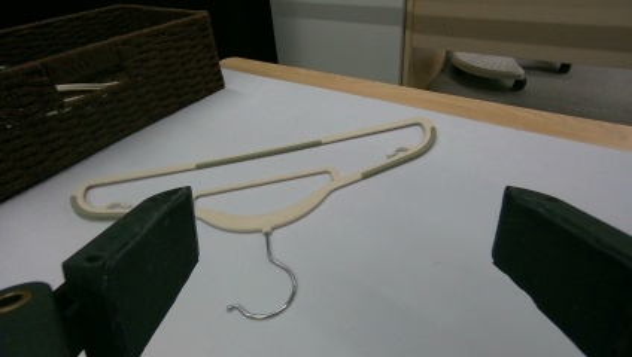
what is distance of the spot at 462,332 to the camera 0.203 m.
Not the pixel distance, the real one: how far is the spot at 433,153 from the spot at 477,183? 0.059 m.
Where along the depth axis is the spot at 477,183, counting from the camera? 0.305 m.
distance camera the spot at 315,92 0.496 m.
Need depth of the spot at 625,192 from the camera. 0.276 m.
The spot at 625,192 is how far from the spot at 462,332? 0.206 m.
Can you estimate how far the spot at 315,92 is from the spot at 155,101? 0.231 m.
